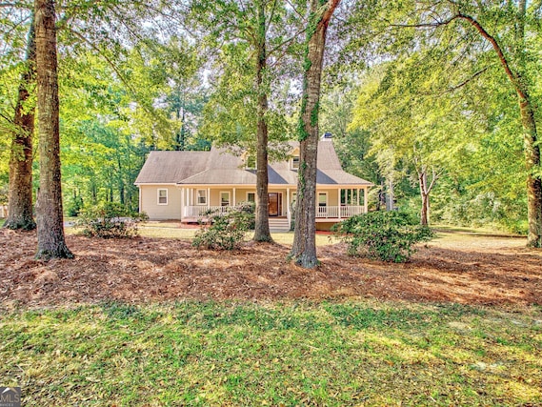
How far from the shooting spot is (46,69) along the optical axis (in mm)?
5719

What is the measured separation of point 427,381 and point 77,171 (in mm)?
27258

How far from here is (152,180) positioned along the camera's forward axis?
67.4 ft

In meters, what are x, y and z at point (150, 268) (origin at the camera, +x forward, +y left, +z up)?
(5.58, 2.45, -1.32)

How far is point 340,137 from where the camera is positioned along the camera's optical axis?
30417 mm

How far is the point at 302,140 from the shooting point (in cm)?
582

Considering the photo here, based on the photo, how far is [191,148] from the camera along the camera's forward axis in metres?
31.3

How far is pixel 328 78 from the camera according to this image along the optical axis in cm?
769

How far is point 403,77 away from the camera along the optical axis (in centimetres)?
929

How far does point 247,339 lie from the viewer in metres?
3.09

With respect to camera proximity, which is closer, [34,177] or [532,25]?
[532,25]

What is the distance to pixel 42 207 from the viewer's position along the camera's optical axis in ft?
18.6

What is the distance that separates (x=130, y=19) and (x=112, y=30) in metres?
0.57

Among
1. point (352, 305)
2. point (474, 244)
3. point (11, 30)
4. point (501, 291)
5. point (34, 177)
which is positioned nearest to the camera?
point (352, 305)

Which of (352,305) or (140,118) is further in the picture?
(140,118)

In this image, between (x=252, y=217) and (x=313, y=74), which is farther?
(x=252, y=217)

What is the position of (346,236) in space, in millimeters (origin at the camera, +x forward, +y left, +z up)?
(7486, -2021, -897)

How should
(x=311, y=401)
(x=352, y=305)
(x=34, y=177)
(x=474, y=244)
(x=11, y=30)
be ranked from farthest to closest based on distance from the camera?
(x=34, y=177) → (x=474, y=244) → (x=11, y=30) → (x=352, y=305) → (x=311, y=401)

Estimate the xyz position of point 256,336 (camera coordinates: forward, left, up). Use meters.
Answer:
(3.16, 0.17, -1.53)

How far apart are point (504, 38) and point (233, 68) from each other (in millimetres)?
8215

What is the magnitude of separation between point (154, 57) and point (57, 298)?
282 inches

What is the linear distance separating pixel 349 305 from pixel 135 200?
2974cm

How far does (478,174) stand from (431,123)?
397 centimetres
